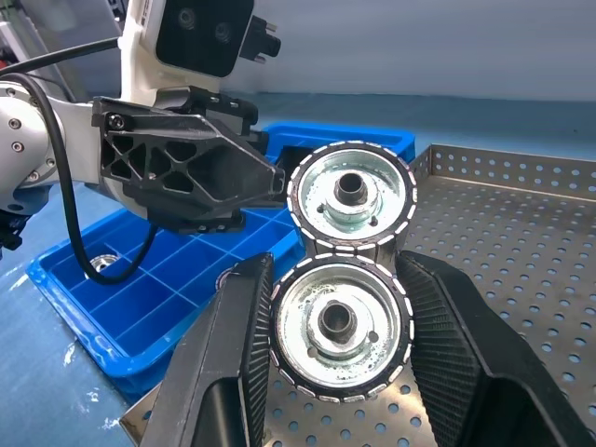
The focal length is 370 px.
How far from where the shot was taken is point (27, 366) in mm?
334

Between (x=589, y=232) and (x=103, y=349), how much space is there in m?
0.412

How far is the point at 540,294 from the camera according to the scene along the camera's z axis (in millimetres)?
285

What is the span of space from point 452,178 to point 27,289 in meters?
0.530

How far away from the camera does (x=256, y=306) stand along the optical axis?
0.234 ft

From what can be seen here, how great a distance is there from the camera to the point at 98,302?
0.370m

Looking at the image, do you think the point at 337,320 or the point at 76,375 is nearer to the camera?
the point at 337,320

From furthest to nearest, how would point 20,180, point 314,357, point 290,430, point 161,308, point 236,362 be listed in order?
1. point 161,308
2. point 290,430
3. point 20,180
4. point 314,357
5. point 236,362

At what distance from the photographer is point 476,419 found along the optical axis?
0.198 feet

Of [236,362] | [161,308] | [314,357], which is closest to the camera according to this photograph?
[236,362]

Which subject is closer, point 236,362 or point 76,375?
point 236,362

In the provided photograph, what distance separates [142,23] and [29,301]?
398 mm

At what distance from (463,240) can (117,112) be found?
1.046 ft

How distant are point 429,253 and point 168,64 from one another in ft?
0.921

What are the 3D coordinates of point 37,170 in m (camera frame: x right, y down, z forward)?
(-0.131, -0.025, 0.187)

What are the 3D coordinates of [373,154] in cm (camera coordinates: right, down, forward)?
(2.2, -1.8, 10.1)

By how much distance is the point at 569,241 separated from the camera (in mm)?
323

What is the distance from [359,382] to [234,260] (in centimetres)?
27.7

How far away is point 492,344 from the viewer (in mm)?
60

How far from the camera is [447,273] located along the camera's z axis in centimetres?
7.8

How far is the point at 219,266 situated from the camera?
0.339 metres

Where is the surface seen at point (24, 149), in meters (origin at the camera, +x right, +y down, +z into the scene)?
(-0.131, -0.035, 0.178)
